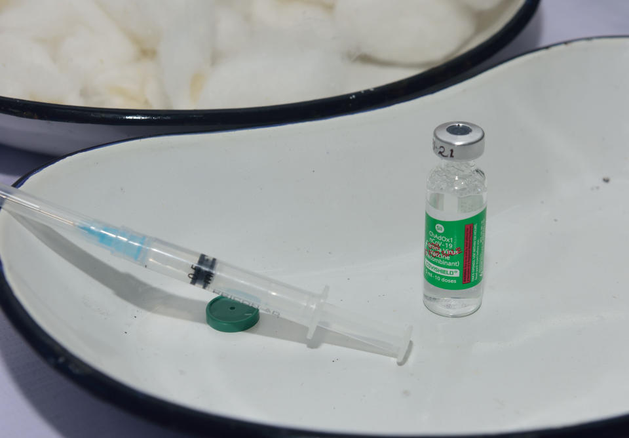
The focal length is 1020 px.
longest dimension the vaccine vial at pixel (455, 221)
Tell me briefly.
5.1 centimetres.
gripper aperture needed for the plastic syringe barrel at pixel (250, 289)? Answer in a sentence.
I'd put it at 0.8 centimetres.
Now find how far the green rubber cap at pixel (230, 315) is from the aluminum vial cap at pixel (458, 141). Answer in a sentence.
That's roughly 7.5 centimetres.
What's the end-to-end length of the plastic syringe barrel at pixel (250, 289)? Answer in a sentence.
I'd say 8.6 centimetres.
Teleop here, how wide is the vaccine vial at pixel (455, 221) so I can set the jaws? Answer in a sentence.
I'd estimate 1.5 centimetres.
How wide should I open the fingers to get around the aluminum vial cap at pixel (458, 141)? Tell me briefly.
Roughly 1.3 centimetres.
